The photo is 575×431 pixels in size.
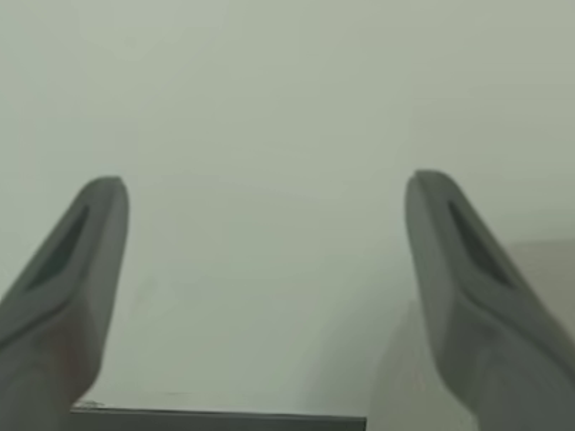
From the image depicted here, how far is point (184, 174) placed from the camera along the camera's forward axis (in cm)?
53.9

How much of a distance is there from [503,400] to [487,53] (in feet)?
1.409

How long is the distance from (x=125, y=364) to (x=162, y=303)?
0.088m

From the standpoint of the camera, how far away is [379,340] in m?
0.624

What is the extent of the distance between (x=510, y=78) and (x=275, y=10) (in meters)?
0.164

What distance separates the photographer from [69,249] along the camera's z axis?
9.3cm

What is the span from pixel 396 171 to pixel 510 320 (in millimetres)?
452

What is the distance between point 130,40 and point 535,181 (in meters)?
0.307

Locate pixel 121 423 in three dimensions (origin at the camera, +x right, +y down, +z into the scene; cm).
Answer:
(-16.1, 20.4, 70.1)

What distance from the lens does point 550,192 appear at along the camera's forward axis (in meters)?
0.531

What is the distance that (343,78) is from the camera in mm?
489

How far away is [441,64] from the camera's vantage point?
0.479 m

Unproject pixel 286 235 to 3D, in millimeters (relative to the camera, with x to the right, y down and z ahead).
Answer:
(1, 15, 566)

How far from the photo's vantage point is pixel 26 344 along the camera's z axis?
3.08 inches

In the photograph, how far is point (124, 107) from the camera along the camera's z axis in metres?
0.509

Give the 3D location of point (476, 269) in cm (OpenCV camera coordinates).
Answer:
(2.3, 0.6, 8.9)

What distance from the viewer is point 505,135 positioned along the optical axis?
1.666 ft
